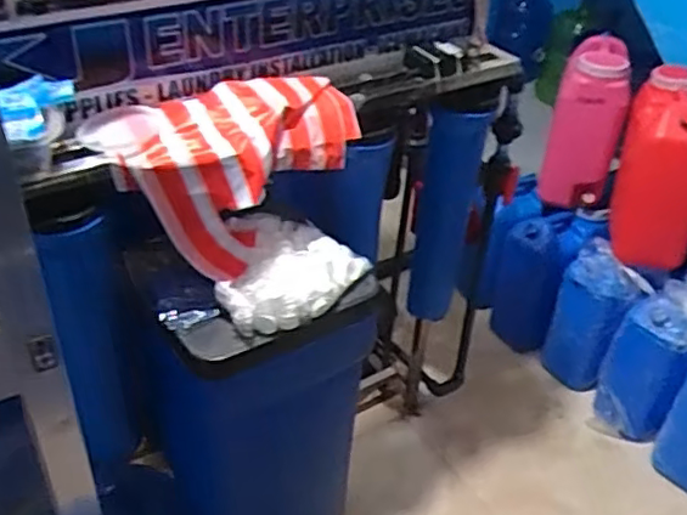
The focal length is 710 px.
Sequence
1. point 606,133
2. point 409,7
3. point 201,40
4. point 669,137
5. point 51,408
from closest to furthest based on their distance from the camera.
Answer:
point 51,408 → point 201,40 → point 409,7 → point 669,137 → point 606,133

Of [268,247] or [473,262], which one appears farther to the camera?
[473,262]

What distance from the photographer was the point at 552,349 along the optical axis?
196.0 cm

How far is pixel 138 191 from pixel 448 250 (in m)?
0.92

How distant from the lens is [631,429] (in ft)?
6.00

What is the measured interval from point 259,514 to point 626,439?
0.99 meters

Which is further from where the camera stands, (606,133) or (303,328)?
(606,133)

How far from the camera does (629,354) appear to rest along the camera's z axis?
1.75 m

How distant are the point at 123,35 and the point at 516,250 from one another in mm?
1347

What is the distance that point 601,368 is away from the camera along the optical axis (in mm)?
1845

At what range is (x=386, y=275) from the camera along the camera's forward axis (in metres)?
2.27

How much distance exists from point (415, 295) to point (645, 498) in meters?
0.74

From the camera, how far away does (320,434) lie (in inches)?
50.15

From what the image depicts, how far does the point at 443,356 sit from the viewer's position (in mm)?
1928

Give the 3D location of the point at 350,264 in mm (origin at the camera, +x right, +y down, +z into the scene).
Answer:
(11, 11, 1108)

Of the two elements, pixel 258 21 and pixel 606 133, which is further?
pixel 606 133

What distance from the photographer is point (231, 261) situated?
1.02 m

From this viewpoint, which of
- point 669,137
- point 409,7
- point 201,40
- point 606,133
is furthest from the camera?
point 606,133

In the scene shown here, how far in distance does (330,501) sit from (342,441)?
0.579ft

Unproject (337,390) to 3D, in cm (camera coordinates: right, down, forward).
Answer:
(-1.0, 22.4, 119.0)

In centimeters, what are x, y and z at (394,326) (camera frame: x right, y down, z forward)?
(15.0, 20.2, 208.3)

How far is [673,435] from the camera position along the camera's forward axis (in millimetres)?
1702

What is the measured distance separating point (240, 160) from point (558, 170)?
3.909 ft
